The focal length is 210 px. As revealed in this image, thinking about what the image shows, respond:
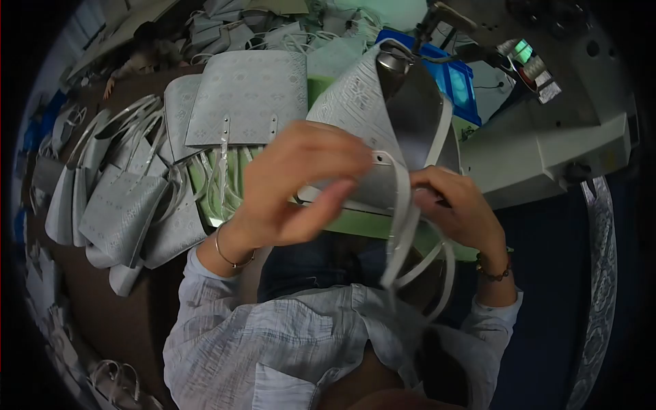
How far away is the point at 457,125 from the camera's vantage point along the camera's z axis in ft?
2.32

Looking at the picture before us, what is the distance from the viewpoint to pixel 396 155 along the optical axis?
0.23 m

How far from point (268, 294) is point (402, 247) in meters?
0.38

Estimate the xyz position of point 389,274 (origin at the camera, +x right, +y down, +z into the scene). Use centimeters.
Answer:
(7.1, 8.9, 25.1)

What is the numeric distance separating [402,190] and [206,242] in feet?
0.92

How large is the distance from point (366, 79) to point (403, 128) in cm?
23.4

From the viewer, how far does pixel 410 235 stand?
238 millimetres

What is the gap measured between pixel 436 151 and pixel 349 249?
19.55 inches

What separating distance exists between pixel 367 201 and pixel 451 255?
192 millimetres

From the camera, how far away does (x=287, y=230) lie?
0.15 metres

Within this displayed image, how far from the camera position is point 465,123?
696 millimetres

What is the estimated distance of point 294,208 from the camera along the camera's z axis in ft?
0.51

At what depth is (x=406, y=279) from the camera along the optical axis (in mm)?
300

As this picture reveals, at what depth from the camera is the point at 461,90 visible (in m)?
0.77

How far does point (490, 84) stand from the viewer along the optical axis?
890mm

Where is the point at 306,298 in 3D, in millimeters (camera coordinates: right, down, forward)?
(-36, 128, 265)

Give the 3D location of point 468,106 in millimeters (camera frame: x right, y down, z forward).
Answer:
(640, -460, 763)
